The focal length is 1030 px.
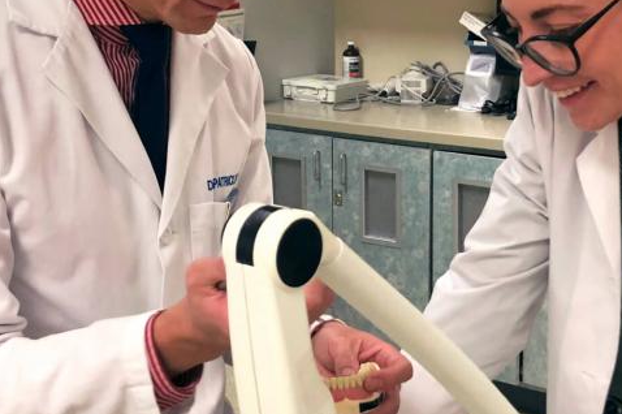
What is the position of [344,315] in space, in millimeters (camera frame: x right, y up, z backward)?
(112, -360, -3466)

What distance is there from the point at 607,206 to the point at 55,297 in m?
0.71

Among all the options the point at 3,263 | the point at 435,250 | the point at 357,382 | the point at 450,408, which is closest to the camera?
the point at 357,382

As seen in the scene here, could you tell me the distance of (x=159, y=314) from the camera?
0.99 m

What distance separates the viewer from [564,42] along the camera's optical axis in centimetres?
124

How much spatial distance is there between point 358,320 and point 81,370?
8.34ft

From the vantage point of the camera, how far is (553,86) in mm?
1297

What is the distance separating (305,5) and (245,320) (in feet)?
11.4

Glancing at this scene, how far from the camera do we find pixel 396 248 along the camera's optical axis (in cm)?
342

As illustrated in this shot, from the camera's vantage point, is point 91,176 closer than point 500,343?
Yes

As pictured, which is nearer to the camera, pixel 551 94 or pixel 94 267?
pixel 94 267

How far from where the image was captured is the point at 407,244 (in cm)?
338

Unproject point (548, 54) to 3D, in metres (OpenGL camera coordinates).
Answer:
(0.29, 0.19, -1.25)

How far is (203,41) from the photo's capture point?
135 cm

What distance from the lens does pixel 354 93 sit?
12.5 feet

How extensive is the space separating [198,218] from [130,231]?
0.31 feet

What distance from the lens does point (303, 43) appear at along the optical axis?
4.05 metres

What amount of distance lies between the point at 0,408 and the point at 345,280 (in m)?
0.47

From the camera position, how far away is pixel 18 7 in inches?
46.5

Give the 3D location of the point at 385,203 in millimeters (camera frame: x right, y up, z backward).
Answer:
(250, 11, -3446)

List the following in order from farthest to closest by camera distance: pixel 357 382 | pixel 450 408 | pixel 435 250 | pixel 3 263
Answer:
pixel 435 250 > pixel 450 408 > pixel 3 263 > pixel 357 382

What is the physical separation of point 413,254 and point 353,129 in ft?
1.49
